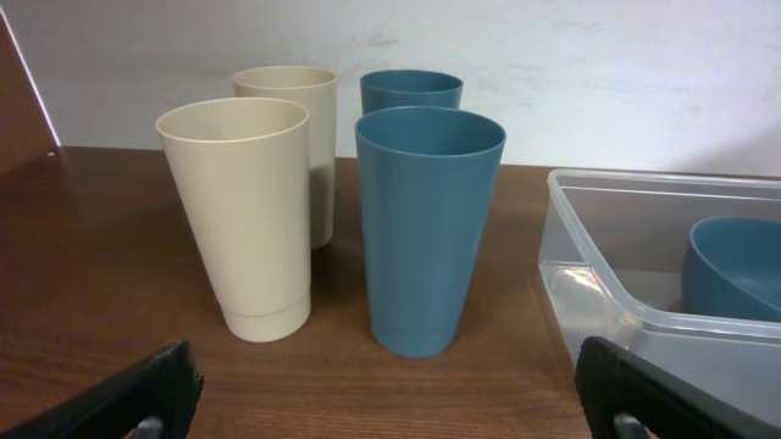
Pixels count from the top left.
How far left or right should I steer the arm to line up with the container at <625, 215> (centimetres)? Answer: Right by 22 centimetres
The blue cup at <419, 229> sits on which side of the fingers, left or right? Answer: Right
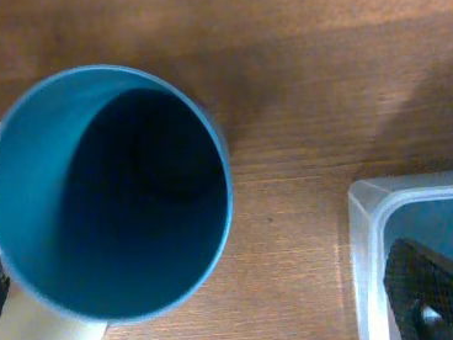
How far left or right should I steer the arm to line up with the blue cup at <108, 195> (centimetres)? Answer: Left by 5 centimetres
